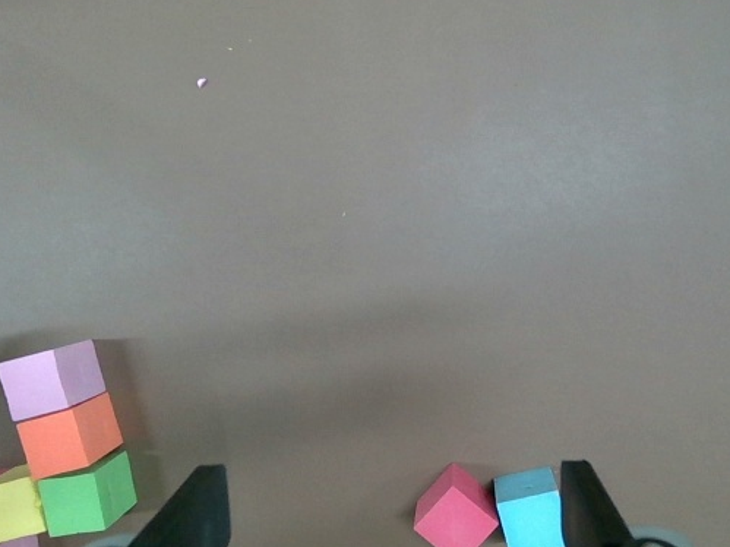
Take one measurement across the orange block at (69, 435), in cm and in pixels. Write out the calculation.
Real size: about 5.9 cm
Edges: (61, 411), (81, 468)
Size in the image = sqrt((81 - 61)^2 + (468 - 411)^2) = 60 px
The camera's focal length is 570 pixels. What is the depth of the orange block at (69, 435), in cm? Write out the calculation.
Distance from the camera = focal length * real size / size in the image = 570 * 5.9 / 60 = 56.0 cm
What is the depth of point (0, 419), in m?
0.62
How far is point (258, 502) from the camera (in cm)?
61.0
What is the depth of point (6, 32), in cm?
59.0
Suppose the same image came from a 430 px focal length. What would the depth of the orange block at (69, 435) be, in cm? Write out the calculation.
Distance from the camera = focal length * real size / size in the image = 430 * 5.9 / 60 = 42.3 cm
